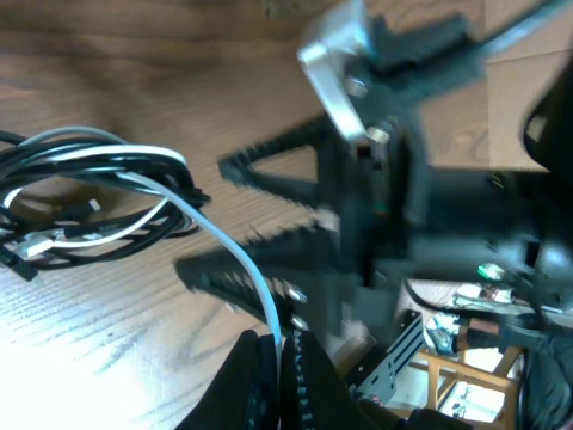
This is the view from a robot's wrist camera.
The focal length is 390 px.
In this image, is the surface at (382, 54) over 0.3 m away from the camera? No
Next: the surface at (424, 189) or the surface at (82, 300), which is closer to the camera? surface at (424, 189)
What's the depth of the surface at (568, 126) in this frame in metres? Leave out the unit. 0.141
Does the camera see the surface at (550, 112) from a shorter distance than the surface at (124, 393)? Yes
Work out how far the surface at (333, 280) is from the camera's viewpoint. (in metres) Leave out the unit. 0.155
